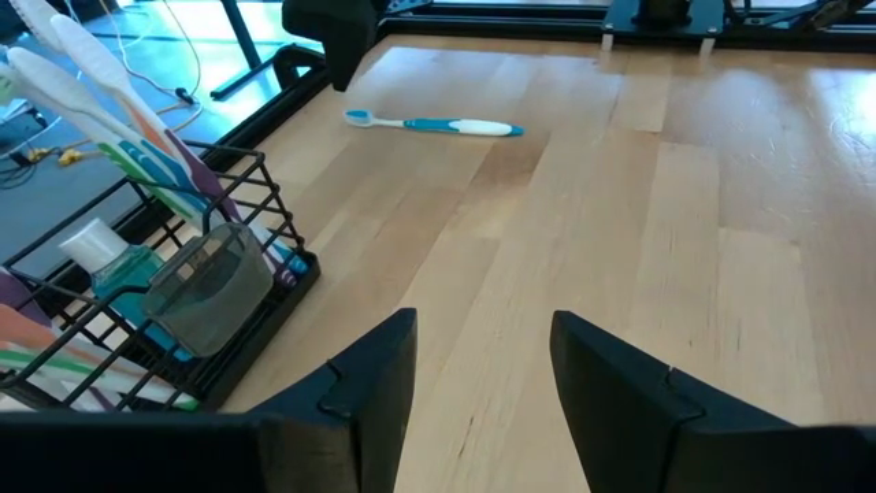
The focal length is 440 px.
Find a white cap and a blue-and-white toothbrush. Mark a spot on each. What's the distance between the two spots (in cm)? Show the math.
White cap: at (96, 245), depth: about 22.8 cm
Blue-and-white toothbrush: at (472, 128), depth: about 43.4 cm
Offset in the image plane: about 24.0 cm
Depth offset = 43.4 - 22.8 = 20.6 cm
Distance = sqrt(offset in the image plane^2 + depth offset^2) = sqrt(24.0^2 + 20.6^2) = 31.6 cm
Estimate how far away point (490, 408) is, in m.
0.24
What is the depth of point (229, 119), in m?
2.44
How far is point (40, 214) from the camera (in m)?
2.07
